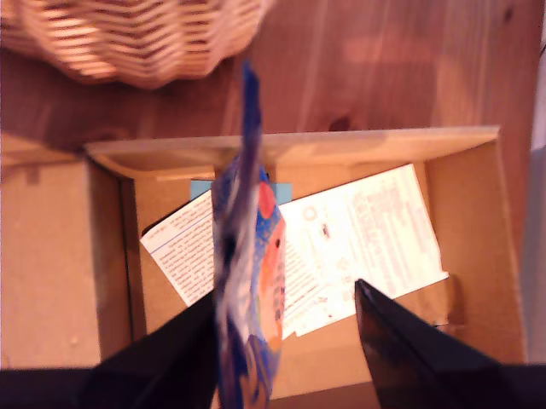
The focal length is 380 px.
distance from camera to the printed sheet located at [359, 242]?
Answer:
9.8 inches
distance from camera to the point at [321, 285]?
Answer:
9.5 inches
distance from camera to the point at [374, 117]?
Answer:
10.2 inches
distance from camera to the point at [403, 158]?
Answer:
9.8 inches
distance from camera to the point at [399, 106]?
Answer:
10.4 inches
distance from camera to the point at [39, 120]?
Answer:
8.4 inches
